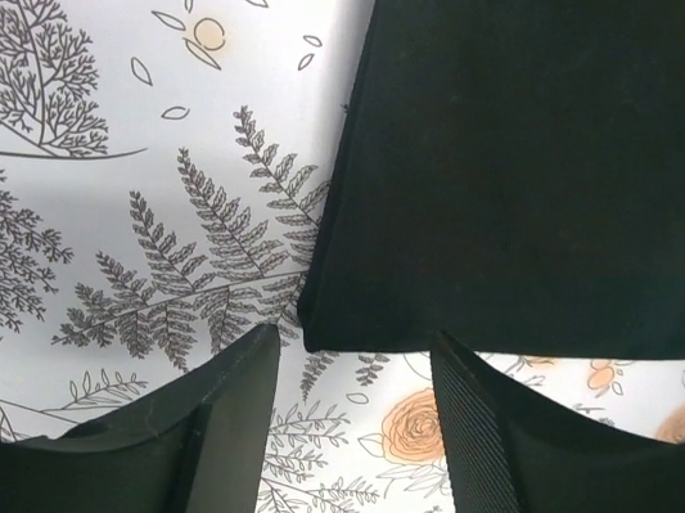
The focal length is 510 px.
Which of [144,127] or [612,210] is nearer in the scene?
[144,127]

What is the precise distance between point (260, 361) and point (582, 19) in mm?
126

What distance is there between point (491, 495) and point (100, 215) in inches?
4.71

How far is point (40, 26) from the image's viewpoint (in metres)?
0.12

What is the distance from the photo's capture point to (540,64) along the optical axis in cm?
14.0

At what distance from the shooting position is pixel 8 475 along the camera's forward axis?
44 mm

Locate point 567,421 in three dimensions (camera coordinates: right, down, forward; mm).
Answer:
(36, 26, 78)

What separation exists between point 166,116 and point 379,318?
89mm

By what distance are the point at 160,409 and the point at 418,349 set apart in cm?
11.1

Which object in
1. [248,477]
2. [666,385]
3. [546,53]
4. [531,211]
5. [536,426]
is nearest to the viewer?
[536,426]

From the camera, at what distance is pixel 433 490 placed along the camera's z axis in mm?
219

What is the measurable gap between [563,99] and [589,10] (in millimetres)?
23

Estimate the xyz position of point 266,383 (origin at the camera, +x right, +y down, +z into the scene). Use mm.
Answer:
(-21, 36, 141)

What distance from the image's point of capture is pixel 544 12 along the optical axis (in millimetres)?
134

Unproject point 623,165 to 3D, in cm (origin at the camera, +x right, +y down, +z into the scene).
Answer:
(9.1, -2.9, 16.0)

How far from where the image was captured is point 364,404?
7.43 inches

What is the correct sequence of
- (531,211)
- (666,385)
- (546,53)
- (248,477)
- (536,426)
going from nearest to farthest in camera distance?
(536,426) → (248,477) → (546,53) → (531,211) → (666,385)

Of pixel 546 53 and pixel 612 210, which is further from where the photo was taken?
pixel 612 210

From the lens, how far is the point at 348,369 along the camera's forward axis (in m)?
0.18

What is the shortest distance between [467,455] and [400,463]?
0.11 metres

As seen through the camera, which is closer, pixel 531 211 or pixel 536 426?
pixel 536 426

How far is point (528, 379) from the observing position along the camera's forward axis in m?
0.20

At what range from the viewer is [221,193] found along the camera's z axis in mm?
144
